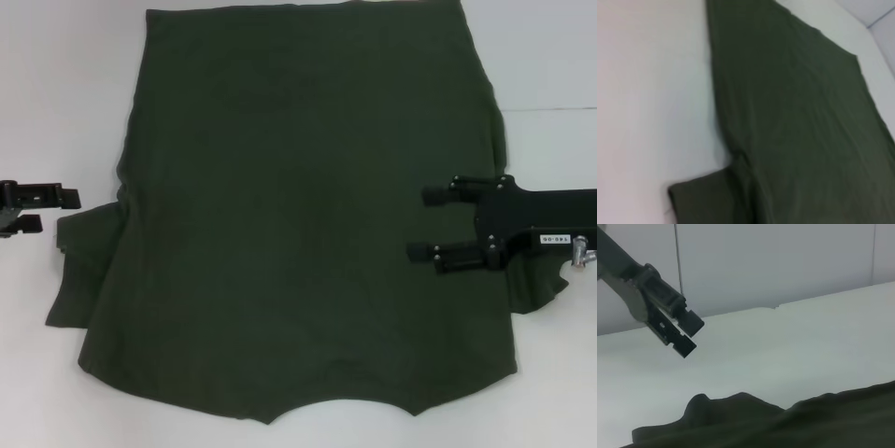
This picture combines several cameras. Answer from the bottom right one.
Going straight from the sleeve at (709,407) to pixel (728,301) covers 36.7 cm.
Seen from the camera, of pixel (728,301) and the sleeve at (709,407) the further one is pixel (728,301).
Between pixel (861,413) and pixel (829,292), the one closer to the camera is pixel (861,413).
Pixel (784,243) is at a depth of 91.7 cm.
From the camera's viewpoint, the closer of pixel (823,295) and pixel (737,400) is pixel (737,400).
